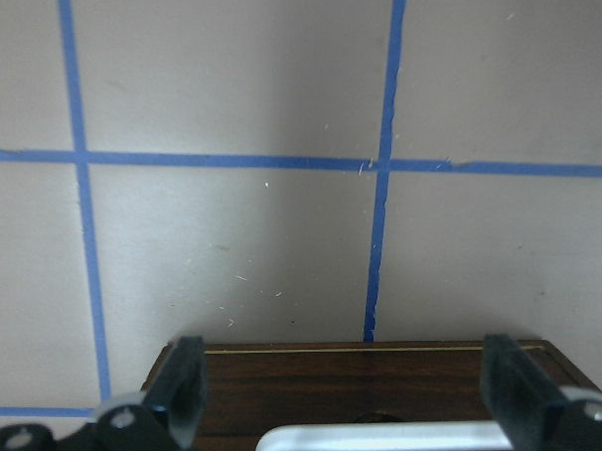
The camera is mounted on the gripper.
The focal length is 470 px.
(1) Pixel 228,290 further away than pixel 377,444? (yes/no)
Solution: Yes.
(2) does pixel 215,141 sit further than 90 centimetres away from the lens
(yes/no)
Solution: No.
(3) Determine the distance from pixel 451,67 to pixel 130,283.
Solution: 31.4 centimetres.
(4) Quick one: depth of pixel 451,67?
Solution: 35.0 centimetres.
